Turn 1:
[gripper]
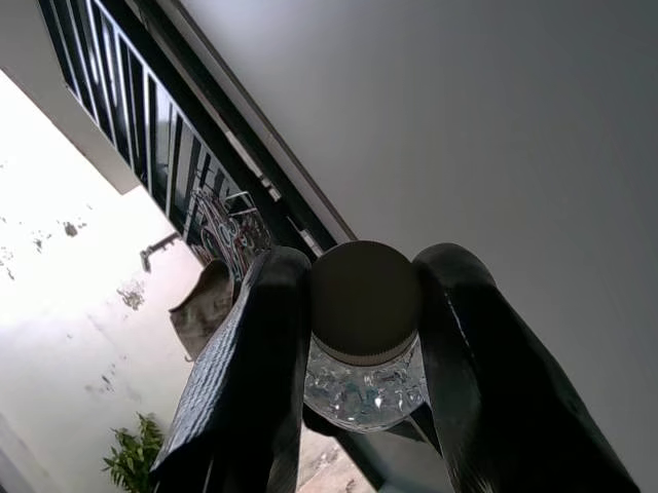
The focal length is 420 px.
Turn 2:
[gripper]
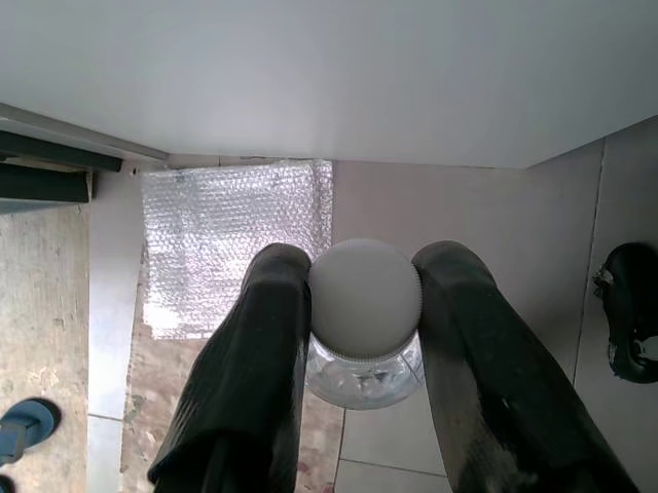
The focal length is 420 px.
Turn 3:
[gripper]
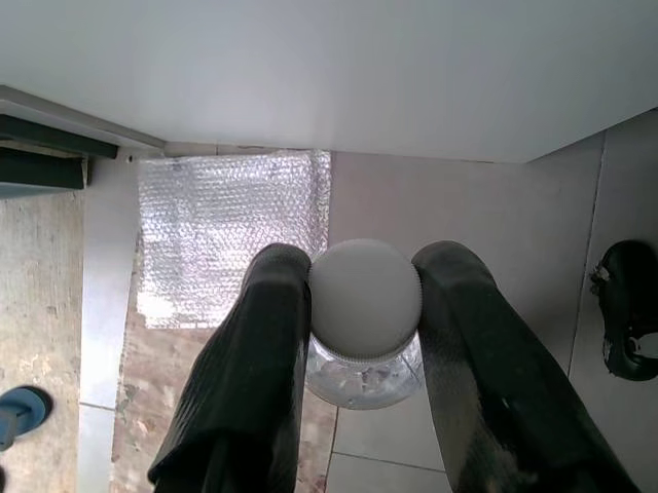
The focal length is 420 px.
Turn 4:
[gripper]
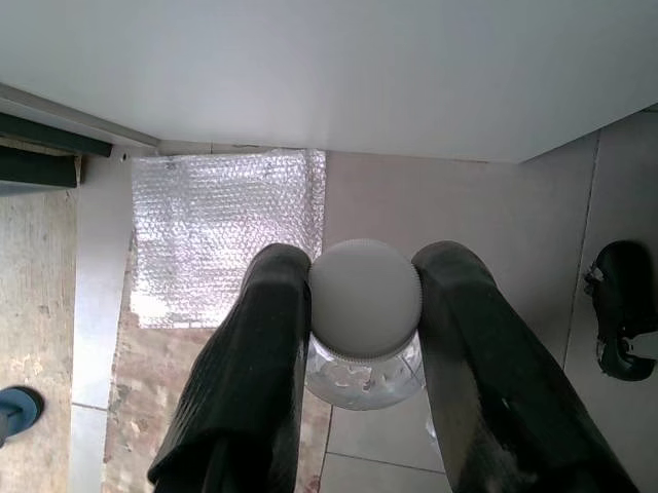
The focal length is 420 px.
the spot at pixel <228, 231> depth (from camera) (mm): 669
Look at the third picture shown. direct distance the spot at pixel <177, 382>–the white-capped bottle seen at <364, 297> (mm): 734
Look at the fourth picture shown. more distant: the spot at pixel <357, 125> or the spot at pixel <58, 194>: spot at pixel <58, 194>
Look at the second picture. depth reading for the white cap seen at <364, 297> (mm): 87
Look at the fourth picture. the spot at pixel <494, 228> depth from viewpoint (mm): 622
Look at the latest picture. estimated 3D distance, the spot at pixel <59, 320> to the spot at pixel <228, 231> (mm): 417
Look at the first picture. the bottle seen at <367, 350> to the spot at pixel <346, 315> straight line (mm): 9
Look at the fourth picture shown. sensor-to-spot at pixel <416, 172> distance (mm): 630
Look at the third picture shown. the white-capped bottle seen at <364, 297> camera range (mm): 89
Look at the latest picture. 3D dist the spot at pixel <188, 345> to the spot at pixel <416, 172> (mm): 474
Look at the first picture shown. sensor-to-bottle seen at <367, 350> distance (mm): 88
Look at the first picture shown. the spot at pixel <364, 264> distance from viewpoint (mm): 94
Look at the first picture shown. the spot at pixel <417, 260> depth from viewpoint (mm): 97
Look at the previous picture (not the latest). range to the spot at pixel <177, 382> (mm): 726
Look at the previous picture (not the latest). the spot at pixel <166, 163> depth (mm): 685
